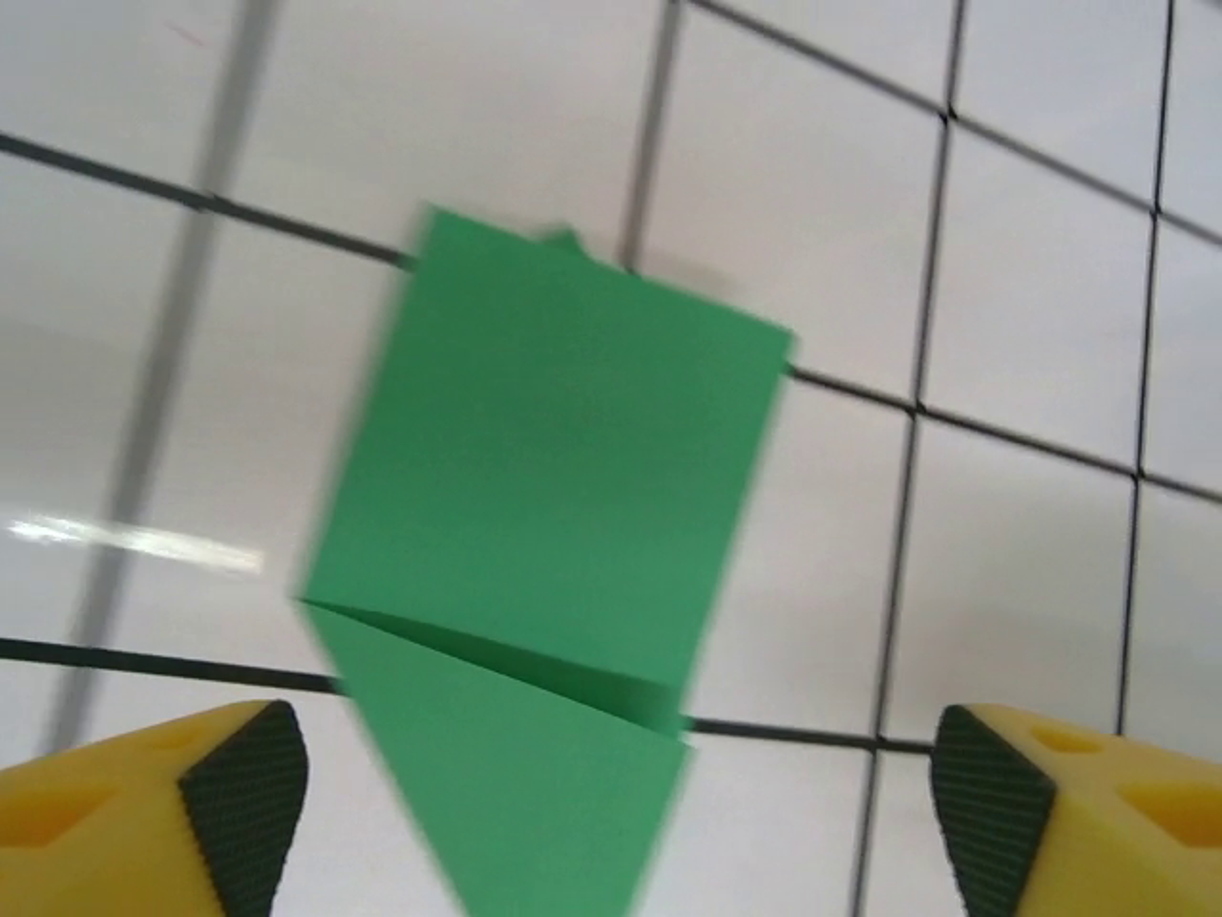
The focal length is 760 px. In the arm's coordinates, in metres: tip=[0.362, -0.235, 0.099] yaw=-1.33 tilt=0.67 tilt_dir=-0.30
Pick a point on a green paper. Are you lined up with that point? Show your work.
Green paper: at (537, 791)
Spot straight below the gripper: (476, 647)
Error right in the image ≈ 0.014 m
Error up in the image ≈ -0.032 m
Image right, in the arm's axes = (cos(yaw), sin(yaw)) = (cos(-1.33), sin(-1.33)) = (0.238, -0.971)
Image up, in the arm's axes = (-sin(yaw), cos(yaw)) = (0.971, 0.238)
Move = error right · image right + error up · image up = 0.014 · (0.238, -0.971) + (-0.032) · (0.971, 0.238) = (-0.028, -0.021) m
Target = tip + move = (0.362, -0.235) + (-0.028, -0.021) = (0.334, -0.256) m
Distance to move = √((-0.028)² + (-0.021)²) = 0.035 m
Lined up (within 0.02 m)? 0.035 ≥ 0.02, so no
